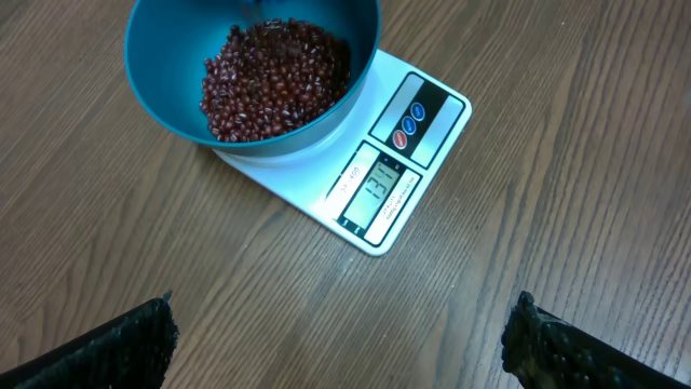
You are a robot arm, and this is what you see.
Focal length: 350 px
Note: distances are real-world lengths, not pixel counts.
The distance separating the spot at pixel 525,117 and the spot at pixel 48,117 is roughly 45.1 centimeters.
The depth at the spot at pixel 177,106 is 25.0 centimeters.
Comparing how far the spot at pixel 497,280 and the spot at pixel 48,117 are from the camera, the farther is the spot at pixel 48,117.
